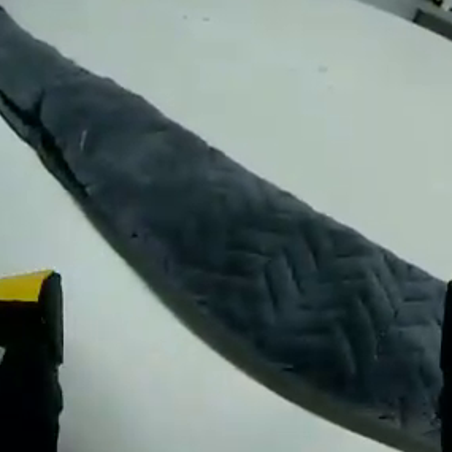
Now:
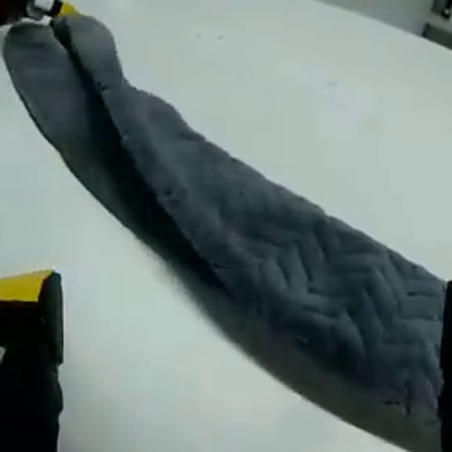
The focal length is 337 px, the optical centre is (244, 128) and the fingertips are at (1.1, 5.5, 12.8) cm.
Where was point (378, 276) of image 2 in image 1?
[372, 281]
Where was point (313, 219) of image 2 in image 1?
[301, 219]
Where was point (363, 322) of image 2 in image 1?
[357, 335]
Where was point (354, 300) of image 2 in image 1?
[347, 311]
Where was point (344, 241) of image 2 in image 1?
[336, 243]
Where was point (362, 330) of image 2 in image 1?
[355, 344]
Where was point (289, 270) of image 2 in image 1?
[276, 280]
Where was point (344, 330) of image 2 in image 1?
[336, 346]
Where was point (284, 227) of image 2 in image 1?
[270, 230]
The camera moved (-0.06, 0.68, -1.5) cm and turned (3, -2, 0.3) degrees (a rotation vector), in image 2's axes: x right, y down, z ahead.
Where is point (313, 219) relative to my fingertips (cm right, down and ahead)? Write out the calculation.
Same point in image 1: (301, 219)
Lens distortion: small
Corrected for the turn = (301, 219) rotated by (-3, 2, -0.3) degrees = (315, 239)
Shift in y = 239 − 219 = 20 px
Pixels from centre = 239 − 128 = 111 px
Depth = (focal length × move down − pixels from centre × move ahead) ÷ shift = (337 × 0.68 − 111 × (-1.5)) ÷ 20 = (229.16 − (-166.5)) ÷ 20 = 395.66 ÷ 20 = 19.8 cm
Right of the camera ≈ 4.2 cm
Down from the camera ≈ 5.6 cm
From the fingertips = (right, down, depth) − fingertips = (4.2, 5.6, 19.8) − (1.1, 5.5, 12.8) = (3.1, 0.1, 7.0) cm
Between the fingers? no
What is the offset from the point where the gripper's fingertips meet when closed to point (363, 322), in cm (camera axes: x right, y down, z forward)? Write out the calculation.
Same point in image 1: (357, 335)
Lens distortion: too large to triangulate
Estimated depth ≈ 14.1 cm
Right of the camera ≈ 6.0 cm
Down from the camera ≈ 9.7 cm
From the fingertips = (right, down, depth) − fingertips = (6.0, 9.7, 14.1) − (1.1, 5.5, 12.8) = (4.9, 4.2, 1.3) cm
Between the fingers? no
